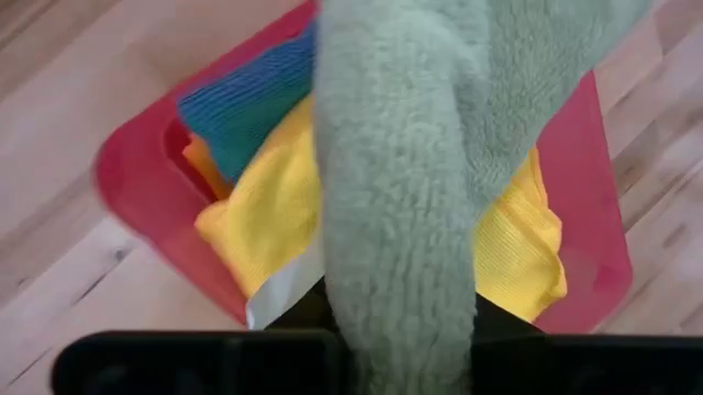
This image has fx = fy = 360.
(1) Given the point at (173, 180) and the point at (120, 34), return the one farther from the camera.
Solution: the point at (173, 180)
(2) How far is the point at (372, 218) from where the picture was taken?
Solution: 6.7 centimetres
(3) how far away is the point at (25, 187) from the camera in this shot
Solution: 16.0 centimetres
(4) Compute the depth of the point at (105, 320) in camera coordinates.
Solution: 19.3 centimetres
